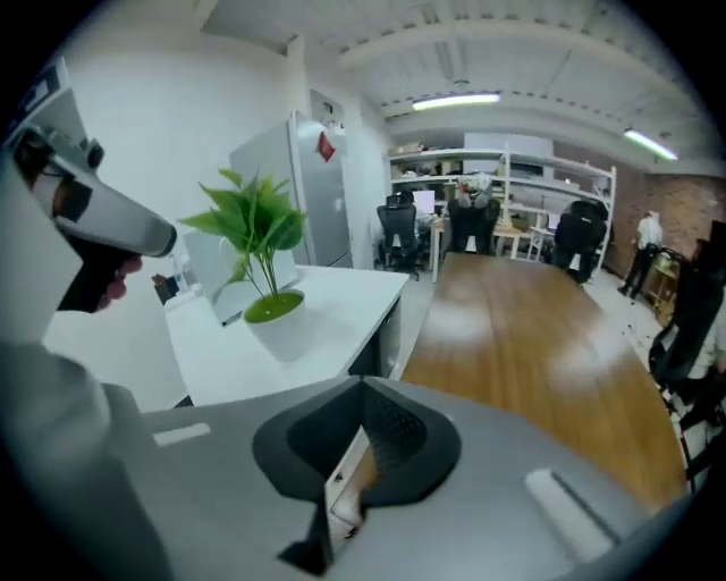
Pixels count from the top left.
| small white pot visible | yes |
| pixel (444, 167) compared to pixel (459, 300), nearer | pixel (459, 300) |
